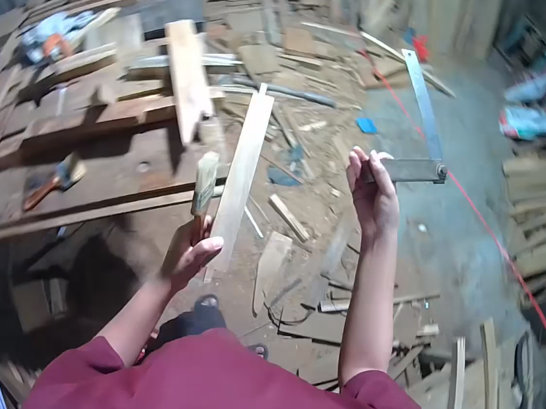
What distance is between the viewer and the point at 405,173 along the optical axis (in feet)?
1.409

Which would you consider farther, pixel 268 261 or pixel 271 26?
pixel 271 26

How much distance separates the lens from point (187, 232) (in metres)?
0.417

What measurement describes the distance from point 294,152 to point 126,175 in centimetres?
113.0

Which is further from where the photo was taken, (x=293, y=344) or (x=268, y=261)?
(x=268, y=261)

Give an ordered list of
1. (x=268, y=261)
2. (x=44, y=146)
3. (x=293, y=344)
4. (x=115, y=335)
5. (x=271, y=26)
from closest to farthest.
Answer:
(x=115, y=335) → (x=44, y=146) → (x=293, y=344) → (x=268, y=261) → (x=271, y=26)

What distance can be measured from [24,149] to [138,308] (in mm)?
551

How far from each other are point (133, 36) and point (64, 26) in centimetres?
32.4

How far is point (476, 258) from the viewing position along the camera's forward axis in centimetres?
152.6

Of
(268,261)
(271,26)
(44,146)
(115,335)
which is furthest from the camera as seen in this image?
(271,26)

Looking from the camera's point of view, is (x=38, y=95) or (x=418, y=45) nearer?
(x=38, y=95)

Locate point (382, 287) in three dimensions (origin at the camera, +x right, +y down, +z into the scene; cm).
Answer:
(16.6, 12.0, 41.4)

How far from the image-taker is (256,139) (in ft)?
1.441

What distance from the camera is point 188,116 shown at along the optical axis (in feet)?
1.969

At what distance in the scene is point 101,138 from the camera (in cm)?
58.8

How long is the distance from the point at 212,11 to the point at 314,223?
5.807 feet

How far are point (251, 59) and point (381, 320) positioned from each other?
67.95 inches

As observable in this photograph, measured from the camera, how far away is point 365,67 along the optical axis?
1803 mm

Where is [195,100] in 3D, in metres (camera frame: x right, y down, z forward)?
(-0.164, -0.230, 0.612)

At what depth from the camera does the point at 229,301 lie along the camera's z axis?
1.341m

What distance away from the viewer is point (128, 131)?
60.5 cm

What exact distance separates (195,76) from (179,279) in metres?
0.468

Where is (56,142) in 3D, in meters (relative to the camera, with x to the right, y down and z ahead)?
(-0.508, -0.156, 0.564)
